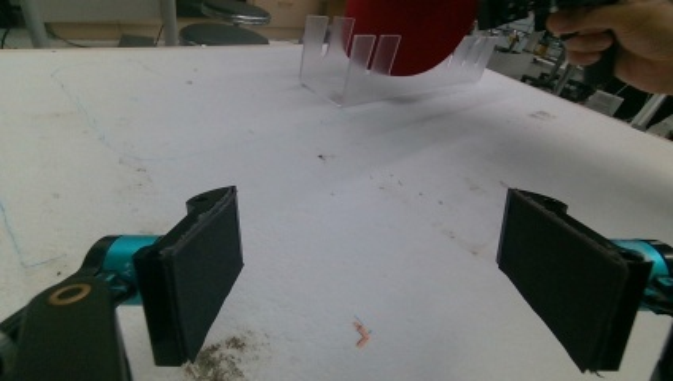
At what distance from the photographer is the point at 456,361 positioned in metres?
0.141

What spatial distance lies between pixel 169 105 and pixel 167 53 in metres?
0.130

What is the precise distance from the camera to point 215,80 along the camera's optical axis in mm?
328

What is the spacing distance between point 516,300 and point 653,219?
0.196 metres

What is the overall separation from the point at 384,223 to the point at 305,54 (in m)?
0.222

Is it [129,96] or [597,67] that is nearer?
[129,96]

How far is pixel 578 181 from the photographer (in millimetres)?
307

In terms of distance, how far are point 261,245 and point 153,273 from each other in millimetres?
108

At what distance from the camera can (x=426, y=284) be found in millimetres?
172

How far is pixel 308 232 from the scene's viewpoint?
0.608ft

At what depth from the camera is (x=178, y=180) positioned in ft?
0.652

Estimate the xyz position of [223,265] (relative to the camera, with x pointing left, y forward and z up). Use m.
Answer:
(0.029, 0.087, -0.019)

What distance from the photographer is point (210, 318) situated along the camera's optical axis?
0.080m

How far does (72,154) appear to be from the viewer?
0.649 ft

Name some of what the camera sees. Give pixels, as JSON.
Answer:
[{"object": "clear rack", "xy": [349, 67]}]

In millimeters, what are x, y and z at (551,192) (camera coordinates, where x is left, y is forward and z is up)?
(-175, 279, -2)

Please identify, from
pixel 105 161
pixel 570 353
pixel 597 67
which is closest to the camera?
pixel 570 353

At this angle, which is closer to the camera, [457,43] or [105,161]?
[105,161]
